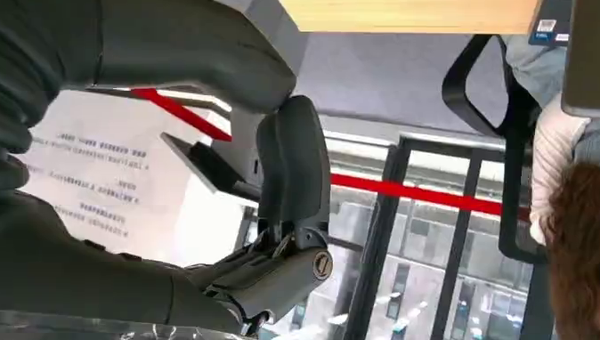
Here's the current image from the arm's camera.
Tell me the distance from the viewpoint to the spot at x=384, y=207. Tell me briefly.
Around 3.04 m.
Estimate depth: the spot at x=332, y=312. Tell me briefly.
Approximately 3.01 m.
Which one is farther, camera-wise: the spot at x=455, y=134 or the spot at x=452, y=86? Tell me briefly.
The spot at x=455, y=134, I'd say.
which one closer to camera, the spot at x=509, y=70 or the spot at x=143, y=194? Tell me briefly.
The spot at x=509, y=70 is nearer.
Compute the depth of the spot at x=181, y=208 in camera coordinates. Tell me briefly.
Approximately 2.88 m.
